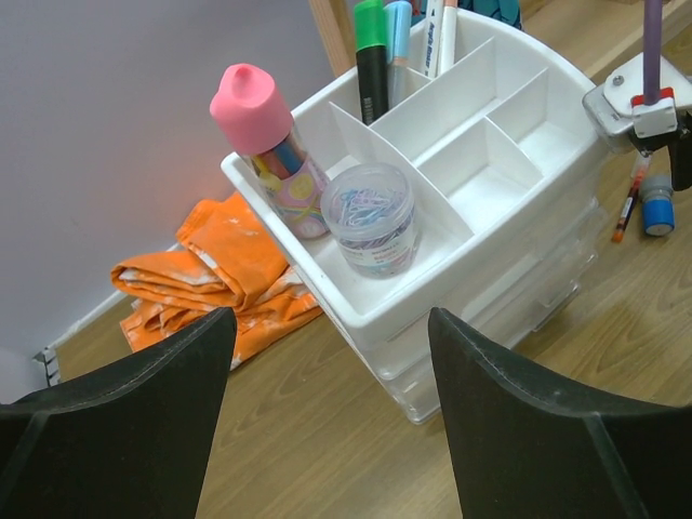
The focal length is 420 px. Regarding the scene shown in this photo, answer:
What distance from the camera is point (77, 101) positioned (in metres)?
0.516

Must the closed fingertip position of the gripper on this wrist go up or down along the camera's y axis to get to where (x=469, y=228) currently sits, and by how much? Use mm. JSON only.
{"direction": "up", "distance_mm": 42}

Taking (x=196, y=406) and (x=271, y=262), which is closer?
(x=196, y=406)

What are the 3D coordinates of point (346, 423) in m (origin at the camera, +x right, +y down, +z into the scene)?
(-0.002, 0.169, 0.452)

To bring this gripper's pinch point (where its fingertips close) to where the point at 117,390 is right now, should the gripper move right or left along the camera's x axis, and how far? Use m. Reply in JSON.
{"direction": "left", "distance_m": 0.036}

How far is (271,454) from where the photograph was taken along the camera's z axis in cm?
45.7

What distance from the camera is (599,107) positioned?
0.829 feet

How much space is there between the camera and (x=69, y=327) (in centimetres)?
68.0

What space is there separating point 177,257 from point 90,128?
0.650ft

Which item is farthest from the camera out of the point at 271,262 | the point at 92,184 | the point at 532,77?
the point at 92,184

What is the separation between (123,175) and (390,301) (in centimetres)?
50.7

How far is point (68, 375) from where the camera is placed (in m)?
0.612

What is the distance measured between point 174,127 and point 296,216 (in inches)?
15.65

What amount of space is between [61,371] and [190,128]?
0.409 meters

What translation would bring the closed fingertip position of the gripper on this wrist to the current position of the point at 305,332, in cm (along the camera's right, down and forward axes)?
(-4.8, 6.6, 38.0)

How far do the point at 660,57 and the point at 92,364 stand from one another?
708 millimetres

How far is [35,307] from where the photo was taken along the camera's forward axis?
0.632 metres

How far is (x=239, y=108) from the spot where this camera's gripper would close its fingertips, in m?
0.144

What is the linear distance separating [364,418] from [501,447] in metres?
0.387

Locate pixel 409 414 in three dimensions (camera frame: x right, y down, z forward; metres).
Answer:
(0.059, 0.148, 0.416)

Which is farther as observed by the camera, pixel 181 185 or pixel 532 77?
pixel 181 185

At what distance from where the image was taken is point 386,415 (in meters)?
0.444

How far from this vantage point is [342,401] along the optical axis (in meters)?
0.467

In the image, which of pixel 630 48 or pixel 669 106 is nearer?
pixel 669 106

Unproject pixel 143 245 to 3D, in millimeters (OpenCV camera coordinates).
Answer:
(-331, -30, 677)

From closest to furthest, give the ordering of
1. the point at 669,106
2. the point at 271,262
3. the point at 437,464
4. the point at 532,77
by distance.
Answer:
the point at 669,106 < the point at 532,77 < the point at 437,464 < the point at 271,262

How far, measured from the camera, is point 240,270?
516mm
